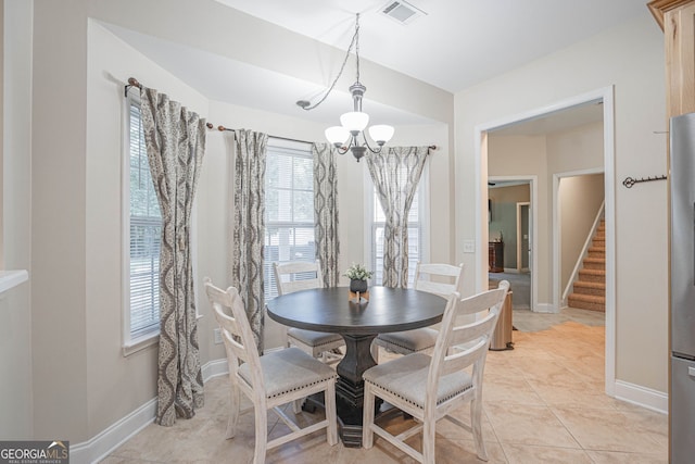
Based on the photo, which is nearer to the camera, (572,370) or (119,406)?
(119,406)

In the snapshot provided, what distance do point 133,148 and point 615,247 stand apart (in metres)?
3.56

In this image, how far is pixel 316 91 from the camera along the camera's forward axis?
2834 mm

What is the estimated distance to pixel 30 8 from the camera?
66.1 inches

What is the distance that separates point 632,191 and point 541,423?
1779mm

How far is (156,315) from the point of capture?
2373 mm

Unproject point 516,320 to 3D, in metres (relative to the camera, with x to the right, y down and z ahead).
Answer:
(2.45, 1.28, 4.75)

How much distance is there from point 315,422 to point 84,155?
83.1 inches

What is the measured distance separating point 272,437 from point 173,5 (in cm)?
280

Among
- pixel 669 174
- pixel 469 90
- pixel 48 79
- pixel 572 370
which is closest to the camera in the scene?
pixel 669 174

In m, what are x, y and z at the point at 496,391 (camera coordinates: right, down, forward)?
(1.18, 1.26, 2.58)

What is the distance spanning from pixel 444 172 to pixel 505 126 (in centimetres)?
74

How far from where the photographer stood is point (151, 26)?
2014 mm

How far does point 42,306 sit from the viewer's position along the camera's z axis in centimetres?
170

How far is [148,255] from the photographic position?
231 cm

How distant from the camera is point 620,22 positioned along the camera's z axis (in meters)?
2.46

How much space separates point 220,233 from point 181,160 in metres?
0.77

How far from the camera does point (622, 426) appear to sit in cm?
211

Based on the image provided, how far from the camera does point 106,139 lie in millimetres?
1934

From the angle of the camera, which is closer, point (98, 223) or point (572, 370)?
point (98, 223)

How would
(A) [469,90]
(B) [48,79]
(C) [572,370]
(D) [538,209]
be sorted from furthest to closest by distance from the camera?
(D) [538,209], (A) [469,90], (C) [572,370], (B) [48,79]

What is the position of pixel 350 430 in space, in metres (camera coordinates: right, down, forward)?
(0.02, 1.19, 1.95)

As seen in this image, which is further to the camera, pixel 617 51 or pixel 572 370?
pixel 572 370
